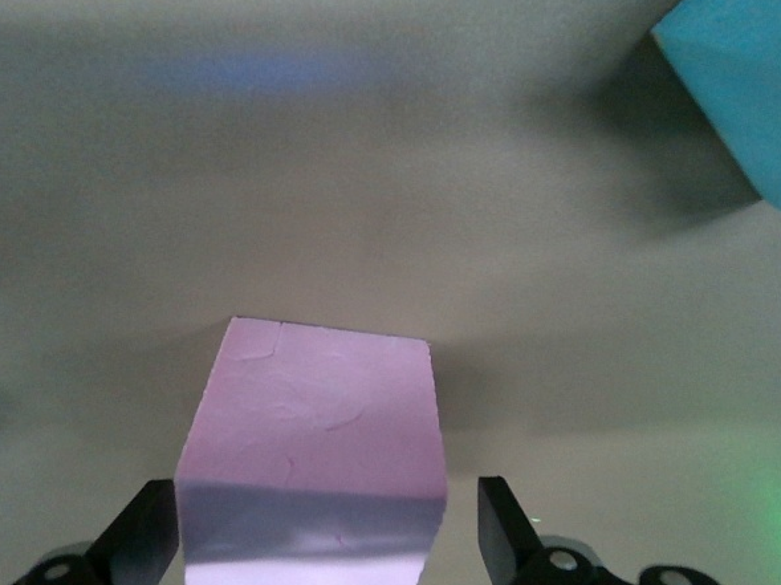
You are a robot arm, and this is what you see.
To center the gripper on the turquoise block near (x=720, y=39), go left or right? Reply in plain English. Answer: To center on the turquoise block near (x=720, y=39), the arm must translate right.
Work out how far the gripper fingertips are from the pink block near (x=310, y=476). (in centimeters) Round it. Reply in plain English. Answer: Measured at the fingertips, my distance to the pink block near (x=310, y=476) is 5cm.
